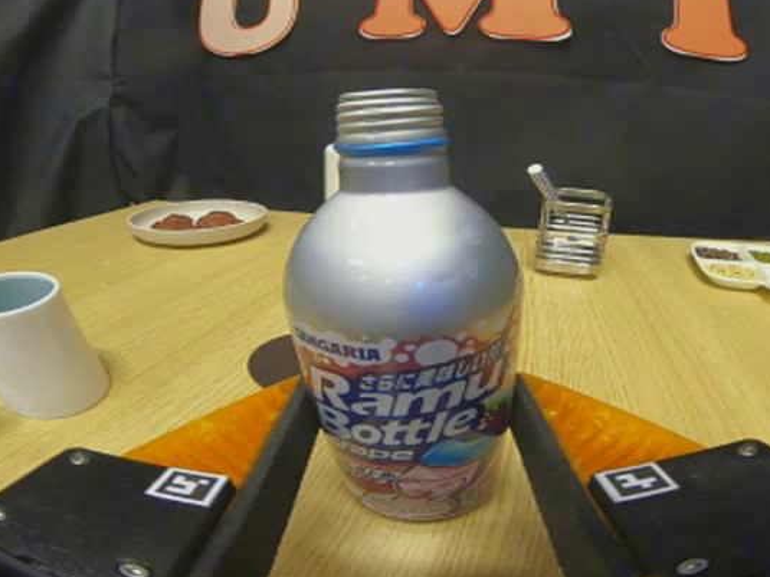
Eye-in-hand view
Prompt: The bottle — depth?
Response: 10.4 cm from the camera.

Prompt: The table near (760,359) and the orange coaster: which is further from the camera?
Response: The table is farther.

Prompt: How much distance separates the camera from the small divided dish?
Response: That's 48.7 cm.

